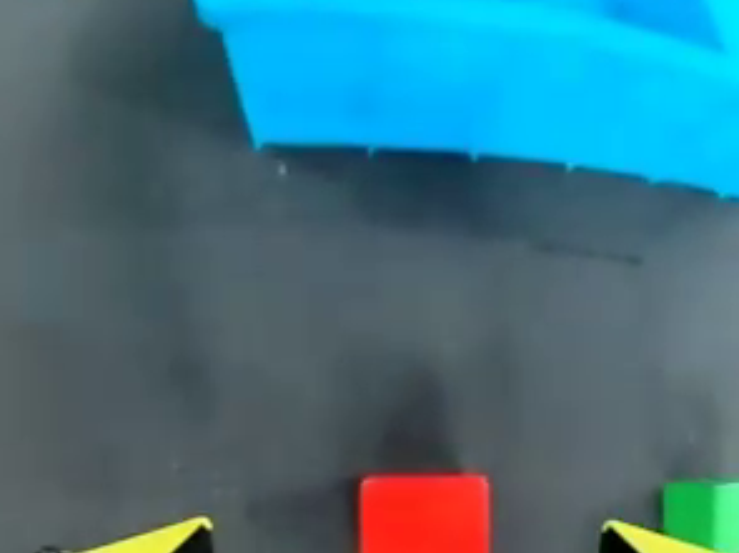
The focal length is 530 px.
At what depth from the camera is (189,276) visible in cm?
15.6

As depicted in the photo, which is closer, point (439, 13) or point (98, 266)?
point (439, 13)

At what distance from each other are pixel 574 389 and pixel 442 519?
0.213 feet

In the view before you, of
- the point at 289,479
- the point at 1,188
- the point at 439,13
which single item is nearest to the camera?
the point at 439,13

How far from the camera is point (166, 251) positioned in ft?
0.518

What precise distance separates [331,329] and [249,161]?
6.3 centimetres

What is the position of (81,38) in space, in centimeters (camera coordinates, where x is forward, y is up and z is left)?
(18.8, 10.5, 12.5)

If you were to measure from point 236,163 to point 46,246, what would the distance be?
0.072 meters

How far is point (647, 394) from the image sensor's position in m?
0.151

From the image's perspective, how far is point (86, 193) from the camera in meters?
0.163

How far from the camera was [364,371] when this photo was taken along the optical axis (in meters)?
0.149

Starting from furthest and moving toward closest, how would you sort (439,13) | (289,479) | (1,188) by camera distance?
1. (1,188)
2. (289,479)
3. (439,13)

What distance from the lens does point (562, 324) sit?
157mm

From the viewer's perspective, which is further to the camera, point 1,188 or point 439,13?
point 1,188

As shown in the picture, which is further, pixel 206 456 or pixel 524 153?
pixel 524 153

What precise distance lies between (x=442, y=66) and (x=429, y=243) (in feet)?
0.184

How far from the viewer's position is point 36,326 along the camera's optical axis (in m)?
0.147

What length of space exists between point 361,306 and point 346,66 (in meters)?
0.069

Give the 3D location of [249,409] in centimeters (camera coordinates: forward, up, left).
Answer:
(14.4, -3.7, 3.4)

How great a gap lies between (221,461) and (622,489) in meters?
0.122

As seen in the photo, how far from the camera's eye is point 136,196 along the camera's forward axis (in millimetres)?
163

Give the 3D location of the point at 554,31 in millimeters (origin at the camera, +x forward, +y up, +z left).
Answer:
(110, 59, -42)

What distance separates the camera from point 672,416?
0.149 m
